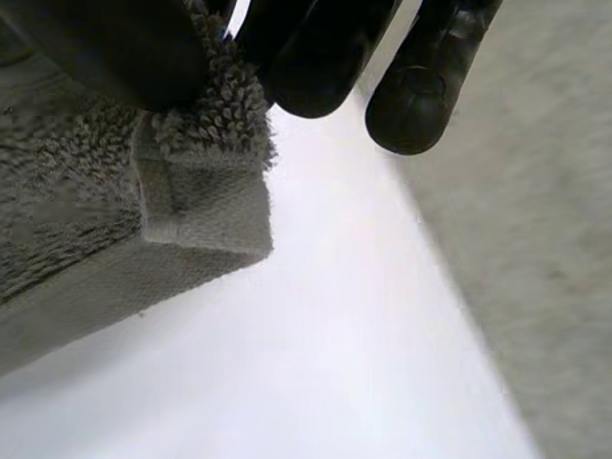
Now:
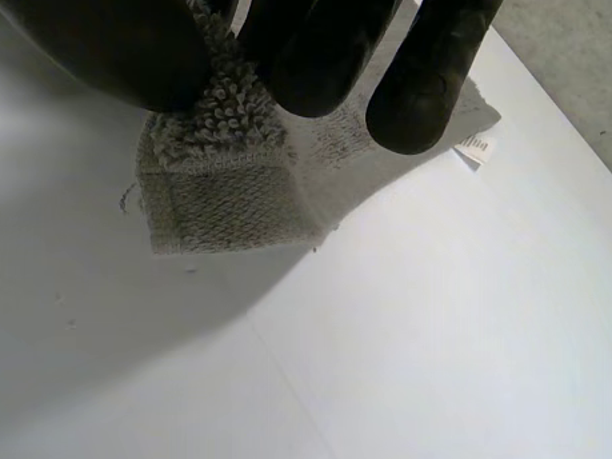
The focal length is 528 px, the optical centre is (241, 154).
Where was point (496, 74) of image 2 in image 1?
[373, 223]
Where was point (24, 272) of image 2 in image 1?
out of view
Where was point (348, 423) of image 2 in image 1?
out of view
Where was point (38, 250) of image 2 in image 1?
out of view
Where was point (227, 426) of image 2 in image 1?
out of view
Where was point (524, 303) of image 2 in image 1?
out of view
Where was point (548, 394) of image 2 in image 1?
out of view
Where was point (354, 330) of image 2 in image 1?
out of view
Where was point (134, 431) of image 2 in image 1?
out of view
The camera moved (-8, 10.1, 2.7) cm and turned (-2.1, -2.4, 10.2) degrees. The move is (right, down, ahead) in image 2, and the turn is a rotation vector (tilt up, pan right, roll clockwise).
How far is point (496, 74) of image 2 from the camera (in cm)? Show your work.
Match in image 1: (373, 223)
Lens distortion: small
Corrected for the turn = (373, 223) rotated by (2.1, 2.4, -10.2) degrees = (405, 178)
Parallax in y = 178 - 74 = 104 px
Pixels from centre = 178 - 154 = 24 px
Depth = (focal length * move down - pixels from centre * move ahead) / parallax = (528 * 10.1 - 24 * 2.7) / 104 = (5332.8 - 64.8) / 104 = 5268 / 104 = 50.7 cm
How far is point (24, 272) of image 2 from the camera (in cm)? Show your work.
Match in image 1: out of view, so can't triangulate
Estimated depth: about 14.4 cm
